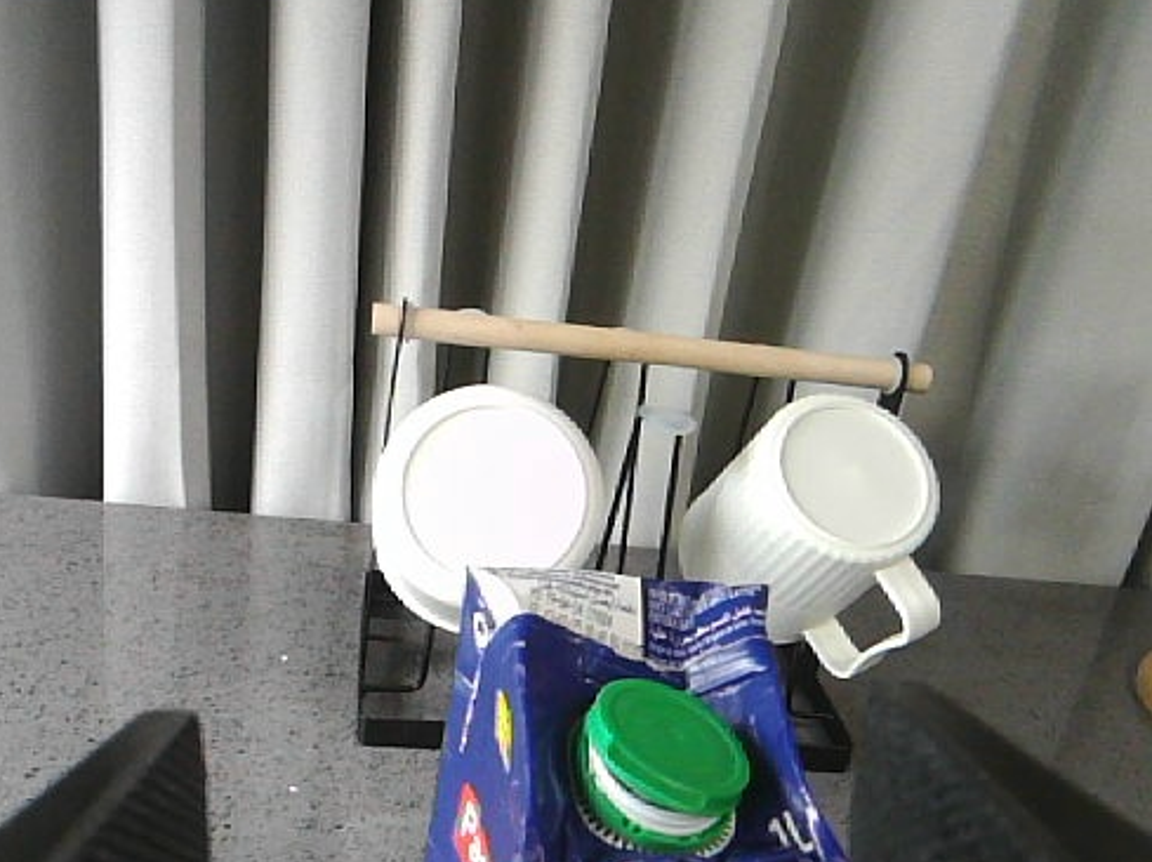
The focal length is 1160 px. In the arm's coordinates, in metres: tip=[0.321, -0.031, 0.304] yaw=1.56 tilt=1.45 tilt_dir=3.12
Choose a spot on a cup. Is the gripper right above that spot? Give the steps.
Cup: pixel (821, 512)
Spot straight below the gripper: below the image
Gap right in the image ≈ 0.128 m
Gap up in the image ≈ 0.306 m
Image right, in the arm's axes = (cos(yaw), sin(yaw)) = (cos(1.56), sin(1.56)) = (0.011, 1.000)
Image up, in the arm's axes = (-sin(yaw), cos(yaw)) = (-1.000, 0.011)
Move = gap right · image right + gap up · image up = 0.128 · (0.011, 1.000) + 0.306 · (-1.000, 0.011) = (-0.305, 0.131) m
Goal = tip + move = (0.321, -0.031) + (-0.305, 0.131) = (0.016, 0.100) m
Length of the move = √((-0.305)² + 0.131²) = 0.332 m
Lined up (within 0.02 m)? 0.332 ≥ 0.02, so no
